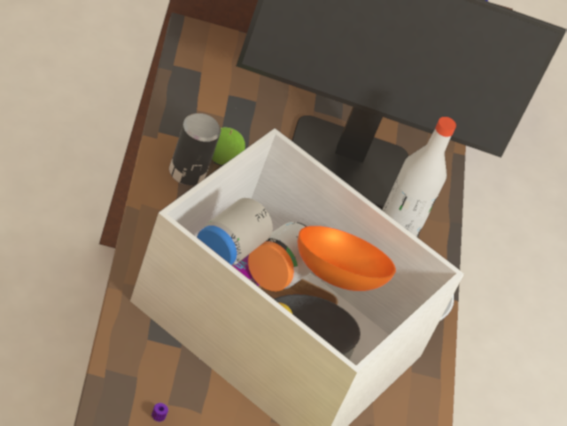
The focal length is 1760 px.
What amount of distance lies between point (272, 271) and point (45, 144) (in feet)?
4.438

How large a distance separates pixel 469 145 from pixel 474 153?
1.276 metres

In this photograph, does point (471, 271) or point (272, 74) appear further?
point (471, 271)

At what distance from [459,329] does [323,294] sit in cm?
109.1

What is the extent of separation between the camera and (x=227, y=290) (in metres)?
2.718

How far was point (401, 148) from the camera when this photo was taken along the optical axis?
329.1 cm

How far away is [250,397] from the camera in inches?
110.69

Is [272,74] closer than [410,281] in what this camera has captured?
No

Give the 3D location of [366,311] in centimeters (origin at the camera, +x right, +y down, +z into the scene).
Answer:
(14.1, 16.6, 299.0)

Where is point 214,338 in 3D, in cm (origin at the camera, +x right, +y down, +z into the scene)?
(-10.9, 19.9, 279.5)

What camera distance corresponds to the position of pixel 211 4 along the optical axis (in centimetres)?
336.7

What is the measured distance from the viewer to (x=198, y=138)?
9.866ft

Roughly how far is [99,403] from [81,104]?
154.0cm

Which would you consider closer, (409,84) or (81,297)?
(409,84)

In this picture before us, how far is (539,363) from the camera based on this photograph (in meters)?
3.996

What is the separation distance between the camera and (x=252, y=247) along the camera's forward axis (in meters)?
2.771

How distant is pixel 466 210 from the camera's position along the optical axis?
426.7 centimetres
